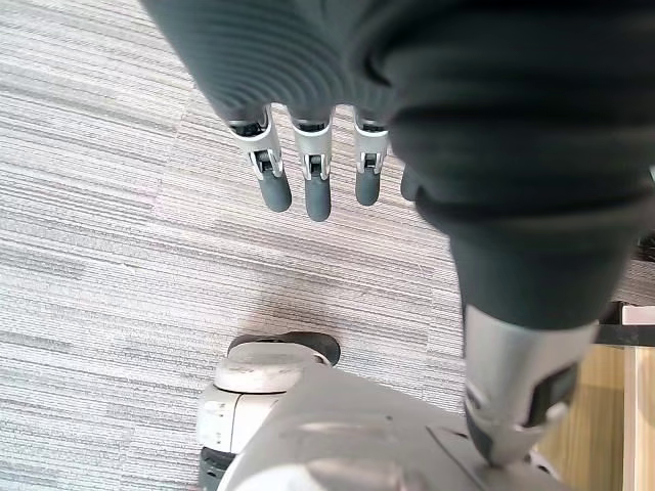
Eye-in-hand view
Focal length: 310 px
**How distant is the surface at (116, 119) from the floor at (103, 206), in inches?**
My estimate is 6.4 in.

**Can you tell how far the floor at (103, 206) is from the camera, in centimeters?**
52.7 cm, roughly.

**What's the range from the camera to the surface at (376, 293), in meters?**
Roughly 0.588 m.

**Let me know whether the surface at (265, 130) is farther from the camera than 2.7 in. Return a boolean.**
true

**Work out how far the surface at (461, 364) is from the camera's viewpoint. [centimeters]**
Around 59.3 cm.

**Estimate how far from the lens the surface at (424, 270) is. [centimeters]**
About 61.5 cm.

